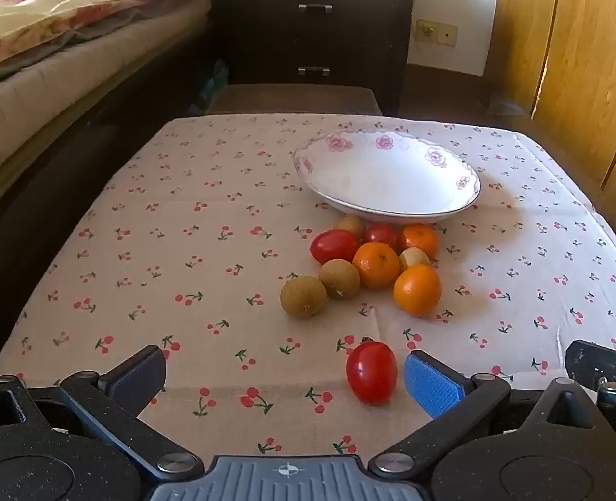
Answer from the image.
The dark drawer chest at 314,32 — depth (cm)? 93 centimetres
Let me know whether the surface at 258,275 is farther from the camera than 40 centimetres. no
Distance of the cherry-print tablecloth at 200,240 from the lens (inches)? 12 inches
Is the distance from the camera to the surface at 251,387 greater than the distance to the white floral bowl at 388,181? no
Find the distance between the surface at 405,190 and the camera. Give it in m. 0.37 metres
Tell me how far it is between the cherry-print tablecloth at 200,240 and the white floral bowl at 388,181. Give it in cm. 20 centimetres
